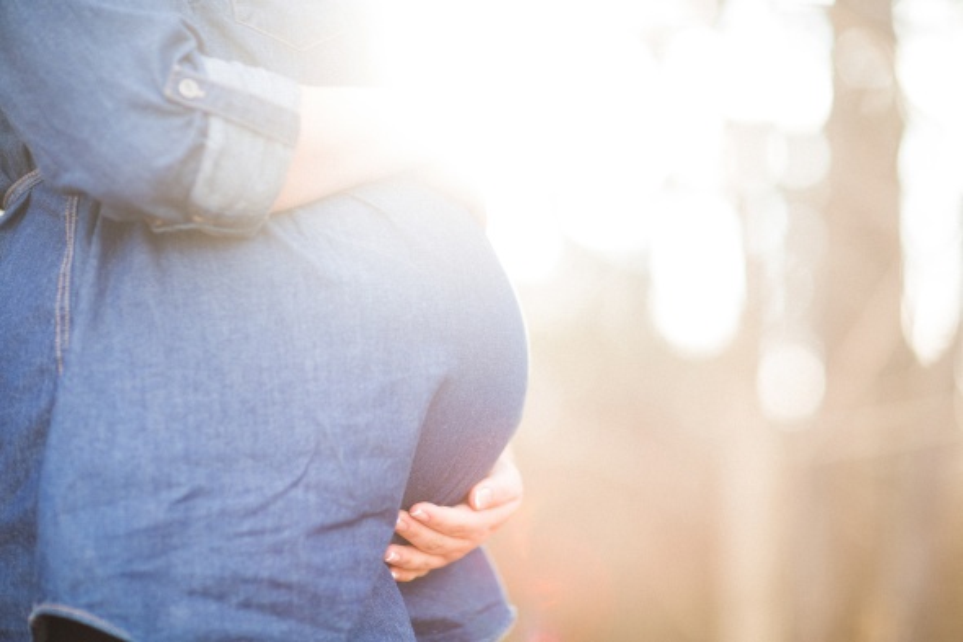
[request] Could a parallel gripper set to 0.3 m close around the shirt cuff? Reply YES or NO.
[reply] YES
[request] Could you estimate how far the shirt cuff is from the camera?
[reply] 0.794 m
